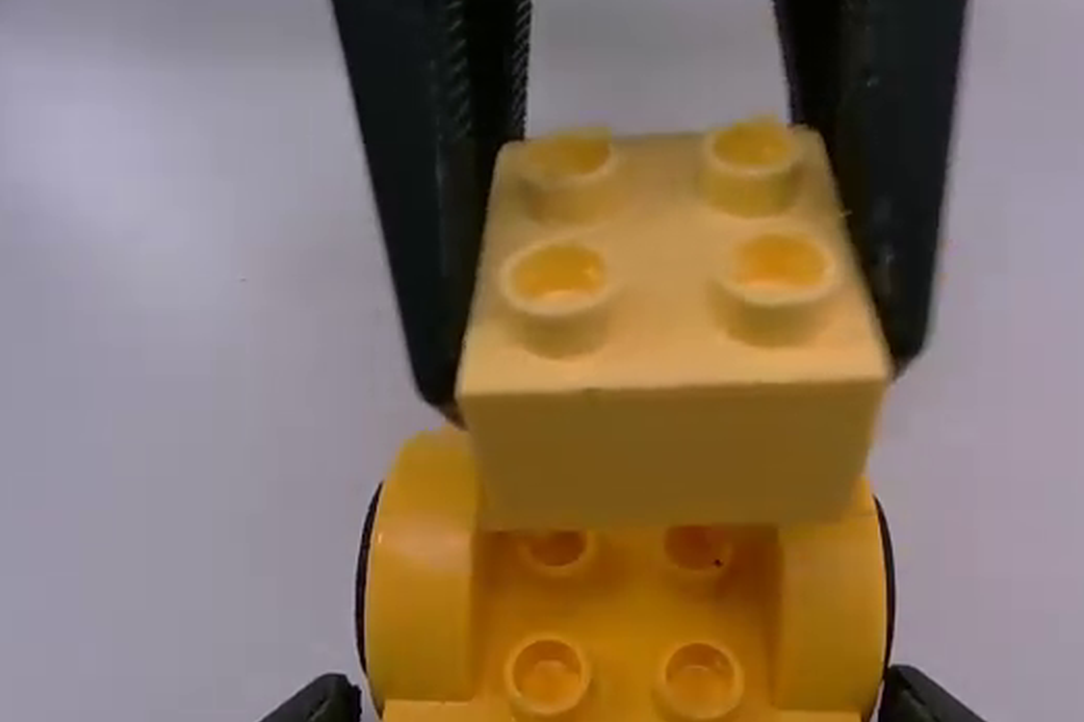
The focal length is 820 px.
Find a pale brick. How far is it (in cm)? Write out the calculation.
Pixel: (664, 448)
Opposite edges: (467, 329), (877, 319)
Size in pixels = √((877 - 467)² + (329 - 319)²) = 410 px
True size ≈ 3.3 cm
Distance = focal length · true size / size in pixels = 820 · 3.3 / 410 = 6.6 cm
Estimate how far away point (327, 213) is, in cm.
17.7
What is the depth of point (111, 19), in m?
0.232
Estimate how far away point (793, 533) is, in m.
0.084
